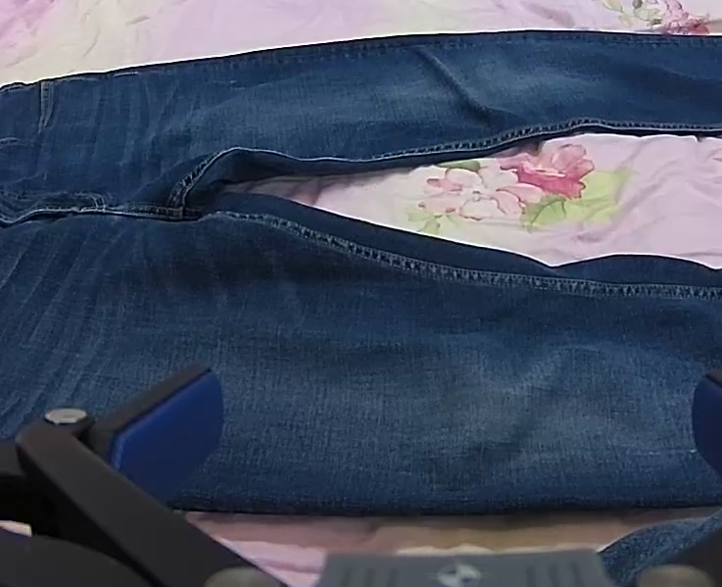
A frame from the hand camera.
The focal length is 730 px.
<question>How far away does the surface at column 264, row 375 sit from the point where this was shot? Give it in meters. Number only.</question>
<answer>0.446</answer>
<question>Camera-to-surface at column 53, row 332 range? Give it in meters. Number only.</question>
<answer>0.475</answer>
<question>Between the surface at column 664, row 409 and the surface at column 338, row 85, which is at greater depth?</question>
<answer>surface at column 338, row 85</answer>
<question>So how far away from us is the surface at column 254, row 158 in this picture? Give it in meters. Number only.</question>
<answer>0.550</answer>
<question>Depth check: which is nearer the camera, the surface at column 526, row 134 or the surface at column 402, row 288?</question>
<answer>surface at column 402, row 288</answer>
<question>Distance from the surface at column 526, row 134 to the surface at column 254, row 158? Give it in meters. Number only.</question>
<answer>0.230</answer>
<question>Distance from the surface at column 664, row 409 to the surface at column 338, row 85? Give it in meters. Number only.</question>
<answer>0.436</answer>
